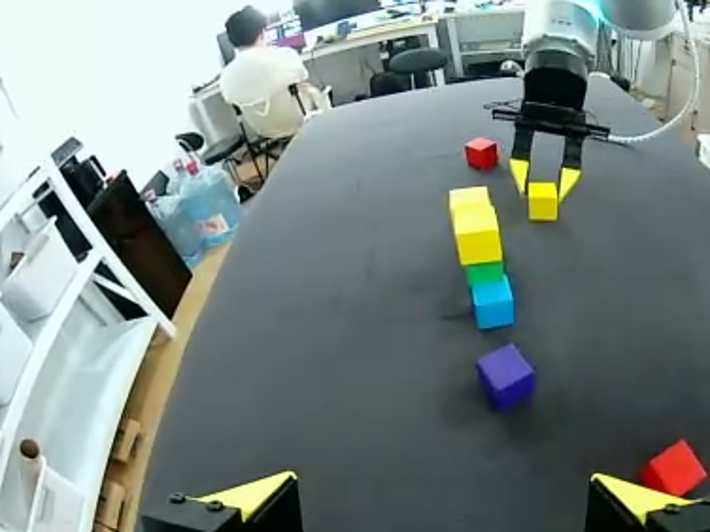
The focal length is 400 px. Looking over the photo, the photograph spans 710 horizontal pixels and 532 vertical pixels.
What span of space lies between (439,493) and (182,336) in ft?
5.699

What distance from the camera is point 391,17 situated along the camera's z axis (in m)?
2.448

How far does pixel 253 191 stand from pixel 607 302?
2544mm

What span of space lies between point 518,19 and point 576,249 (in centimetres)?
278.8

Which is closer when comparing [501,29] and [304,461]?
[304,461]

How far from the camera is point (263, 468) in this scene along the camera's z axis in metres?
0.280

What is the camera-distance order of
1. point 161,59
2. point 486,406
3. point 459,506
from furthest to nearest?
point 161,59 > point 486,406 > point 459,506

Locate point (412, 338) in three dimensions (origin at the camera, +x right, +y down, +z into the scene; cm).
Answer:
(4.8, 6.1, 32.8)

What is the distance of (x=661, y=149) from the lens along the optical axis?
439 millimetres

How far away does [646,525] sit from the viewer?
5.1 cm

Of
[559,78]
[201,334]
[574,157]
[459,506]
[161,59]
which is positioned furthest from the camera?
[161,59]

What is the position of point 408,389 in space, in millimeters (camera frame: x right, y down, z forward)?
(40, 94, 292)

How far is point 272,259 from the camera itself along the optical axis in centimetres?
48.8

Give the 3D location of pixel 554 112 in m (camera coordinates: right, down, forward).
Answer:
(0.211, -0.184, 0.386)

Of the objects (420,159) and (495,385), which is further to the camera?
(420,159)

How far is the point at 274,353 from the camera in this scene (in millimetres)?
368

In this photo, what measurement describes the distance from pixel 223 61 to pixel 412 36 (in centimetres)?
167.2

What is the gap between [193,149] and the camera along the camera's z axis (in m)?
2.193

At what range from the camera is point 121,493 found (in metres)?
1.140

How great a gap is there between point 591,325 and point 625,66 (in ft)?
9.287

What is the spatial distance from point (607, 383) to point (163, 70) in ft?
10.081

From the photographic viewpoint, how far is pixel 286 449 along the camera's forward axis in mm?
286

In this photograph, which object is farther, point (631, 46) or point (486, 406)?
point (631, 46)
